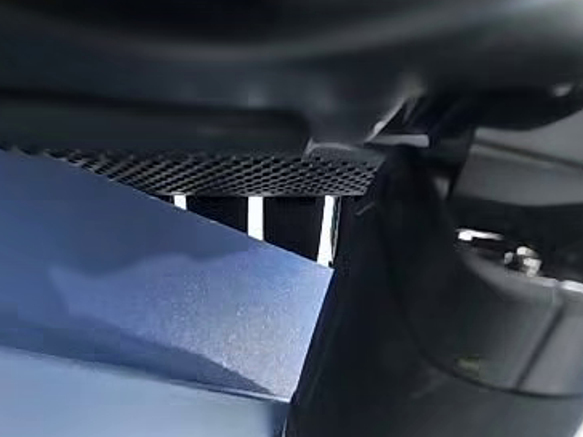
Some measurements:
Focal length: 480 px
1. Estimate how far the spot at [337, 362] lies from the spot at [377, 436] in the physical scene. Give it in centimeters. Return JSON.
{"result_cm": 1}
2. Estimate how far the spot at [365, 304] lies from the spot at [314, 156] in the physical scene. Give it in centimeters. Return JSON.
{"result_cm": 5}
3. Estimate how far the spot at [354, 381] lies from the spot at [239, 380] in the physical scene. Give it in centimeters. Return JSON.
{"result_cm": 3}
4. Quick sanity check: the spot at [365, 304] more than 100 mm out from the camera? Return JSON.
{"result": false}
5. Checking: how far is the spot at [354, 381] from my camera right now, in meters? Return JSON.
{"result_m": 0.06}
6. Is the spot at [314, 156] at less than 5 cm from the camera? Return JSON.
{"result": false}
